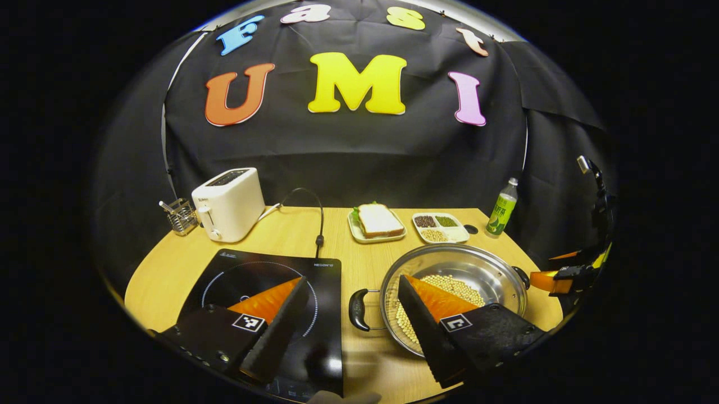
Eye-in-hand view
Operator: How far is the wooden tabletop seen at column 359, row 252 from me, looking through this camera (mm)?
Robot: 390 mm
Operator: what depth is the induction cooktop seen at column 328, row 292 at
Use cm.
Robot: 23.7 cm
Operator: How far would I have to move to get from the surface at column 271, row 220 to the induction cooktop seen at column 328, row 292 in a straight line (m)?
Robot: 0.345 m
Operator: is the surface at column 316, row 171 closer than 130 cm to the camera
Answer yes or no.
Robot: Yes
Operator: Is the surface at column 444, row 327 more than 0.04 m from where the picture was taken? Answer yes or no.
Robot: Yes
